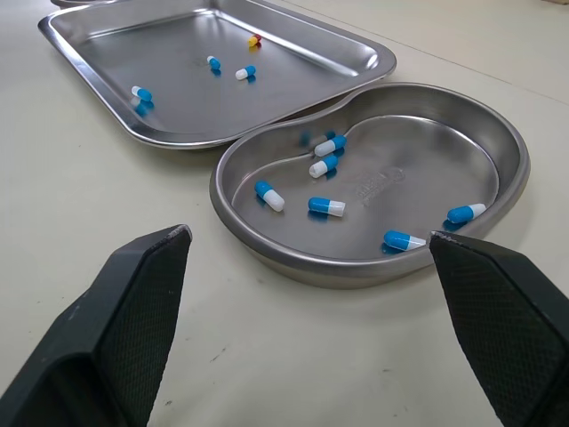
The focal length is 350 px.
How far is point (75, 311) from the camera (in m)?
0.060
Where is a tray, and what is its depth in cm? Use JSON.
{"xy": [140, 51], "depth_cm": 33.8}
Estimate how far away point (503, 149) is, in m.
0.194
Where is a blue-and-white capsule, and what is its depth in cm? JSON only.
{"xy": [463, 213], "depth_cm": 16.6}
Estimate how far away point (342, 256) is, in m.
0.158
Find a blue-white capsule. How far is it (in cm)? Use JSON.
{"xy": [265, 191], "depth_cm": 18.1}
